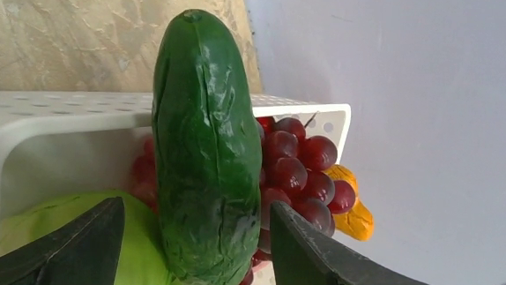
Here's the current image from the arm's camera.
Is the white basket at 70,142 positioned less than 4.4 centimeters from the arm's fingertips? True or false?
false

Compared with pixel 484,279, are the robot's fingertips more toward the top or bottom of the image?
top

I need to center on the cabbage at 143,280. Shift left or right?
left

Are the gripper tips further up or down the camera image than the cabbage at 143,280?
up

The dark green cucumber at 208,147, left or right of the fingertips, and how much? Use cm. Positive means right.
+0.5

